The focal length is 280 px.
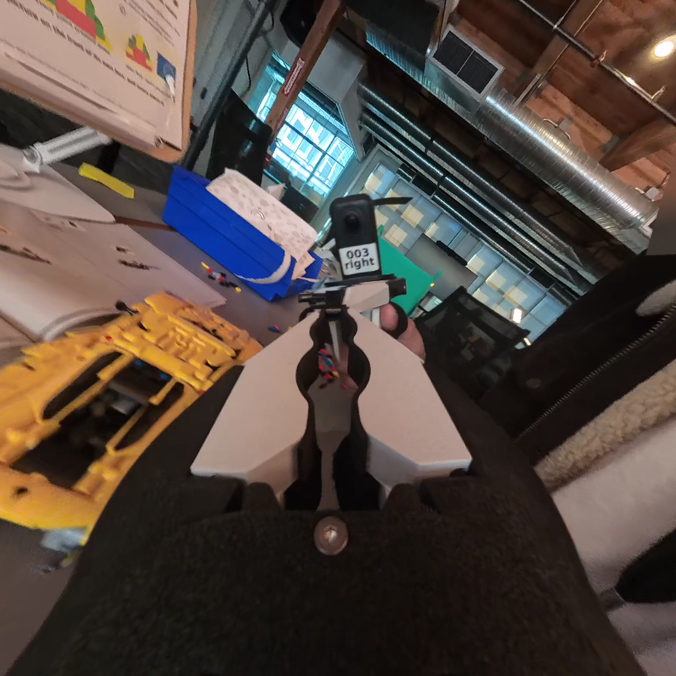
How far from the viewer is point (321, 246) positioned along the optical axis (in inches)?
64.87

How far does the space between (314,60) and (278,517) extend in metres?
5.08

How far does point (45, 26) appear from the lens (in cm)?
25.5

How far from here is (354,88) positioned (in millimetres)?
4685

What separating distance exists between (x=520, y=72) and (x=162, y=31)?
4172 millimetres

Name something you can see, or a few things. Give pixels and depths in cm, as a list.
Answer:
- grey bench (256, 314): 47.6 cm
- yellow lego car (110, 387): 15.5 cm
- blue bin (219, 234): 52.9 cm

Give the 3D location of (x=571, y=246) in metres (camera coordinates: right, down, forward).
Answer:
(3.782, -1.482, 4.599)

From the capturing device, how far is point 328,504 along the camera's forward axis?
257 mm

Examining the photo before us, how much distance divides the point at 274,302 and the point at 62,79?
0.37m

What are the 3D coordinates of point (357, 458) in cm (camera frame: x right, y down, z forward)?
(2.1, 12.9, 30.3)

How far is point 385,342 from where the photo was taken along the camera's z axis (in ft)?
0.35

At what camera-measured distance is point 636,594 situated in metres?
0.19

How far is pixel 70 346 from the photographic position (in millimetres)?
171

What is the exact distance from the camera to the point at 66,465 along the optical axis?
123mm

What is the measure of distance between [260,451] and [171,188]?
2.024 feet

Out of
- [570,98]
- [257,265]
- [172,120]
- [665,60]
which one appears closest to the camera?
[172,120]

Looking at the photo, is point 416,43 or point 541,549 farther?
point 416,43

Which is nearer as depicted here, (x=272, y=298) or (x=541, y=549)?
(x=541, y=549)
